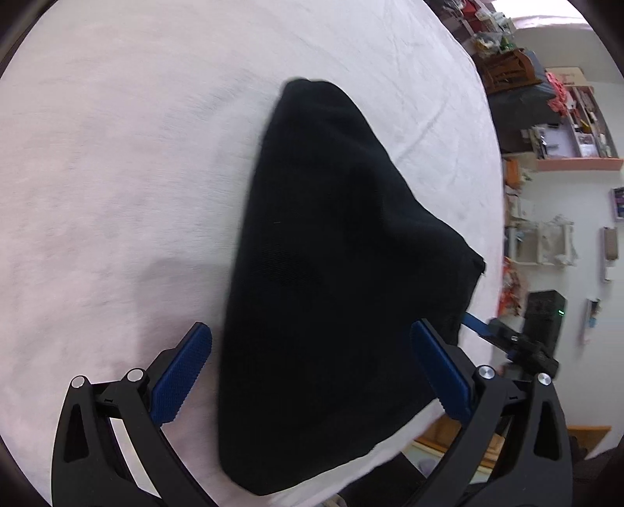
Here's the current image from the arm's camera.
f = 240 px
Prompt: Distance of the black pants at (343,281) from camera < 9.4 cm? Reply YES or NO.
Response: NO

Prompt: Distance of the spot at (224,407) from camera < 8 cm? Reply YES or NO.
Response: NO

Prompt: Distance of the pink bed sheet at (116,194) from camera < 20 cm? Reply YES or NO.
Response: YES

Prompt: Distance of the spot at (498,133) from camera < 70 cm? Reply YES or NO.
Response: NO

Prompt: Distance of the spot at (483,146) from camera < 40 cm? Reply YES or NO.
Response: NO

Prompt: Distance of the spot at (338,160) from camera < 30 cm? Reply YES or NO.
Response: YES

